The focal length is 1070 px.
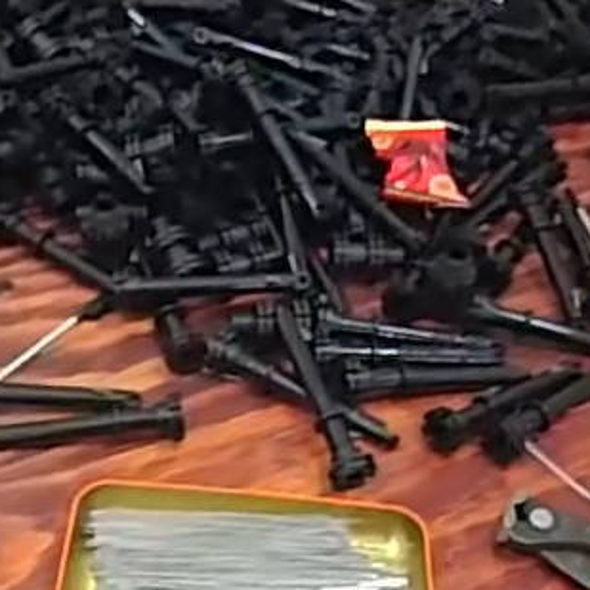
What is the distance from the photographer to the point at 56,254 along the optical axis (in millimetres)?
555

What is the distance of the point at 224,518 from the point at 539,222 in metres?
0.265

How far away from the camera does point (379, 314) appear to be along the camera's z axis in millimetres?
552

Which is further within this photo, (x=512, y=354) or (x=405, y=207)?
(x=405, y=207)

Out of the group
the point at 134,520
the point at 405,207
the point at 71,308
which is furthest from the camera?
the point at 405,207

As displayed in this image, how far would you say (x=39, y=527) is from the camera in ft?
1.432

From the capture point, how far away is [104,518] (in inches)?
17.06

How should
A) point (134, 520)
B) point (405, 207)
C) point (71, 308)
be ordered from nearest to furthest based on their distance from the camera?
1. point (134, 520)
2. point (71, 308)
3. point (405, 207)

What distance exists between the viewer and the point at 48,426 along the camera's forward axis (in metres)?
0.471

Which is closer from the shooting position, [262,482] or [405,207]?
[262,482]

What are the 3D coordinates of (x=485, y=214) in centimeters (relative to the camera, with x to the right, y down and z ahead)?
(10.8, -4.5, 62.3)

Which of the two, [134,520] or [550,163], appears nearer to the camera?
[134,520]

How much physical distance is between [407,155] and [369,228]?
51mm

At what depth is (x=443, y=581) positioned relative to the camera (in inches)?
17.48

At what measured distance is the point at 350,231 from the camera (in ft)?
1.901

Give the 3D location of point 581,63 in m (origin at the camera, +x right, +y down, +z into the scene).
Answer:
(0.190, -0.153, 0.738)

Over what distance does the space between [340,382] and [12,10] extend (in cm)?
34.9

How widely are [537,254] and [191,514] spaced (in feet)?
0.868

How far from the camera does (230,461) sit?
1.570ft

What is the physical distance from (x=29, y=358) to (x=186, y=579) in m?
0.150

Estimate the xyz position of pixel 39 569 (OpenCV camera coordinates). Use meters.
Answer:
(-0.103, 0.111, 0.422)

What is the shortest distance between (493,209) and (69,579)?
1.098 feet

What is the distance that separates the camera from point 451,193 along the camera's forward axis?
58.6 centimetres
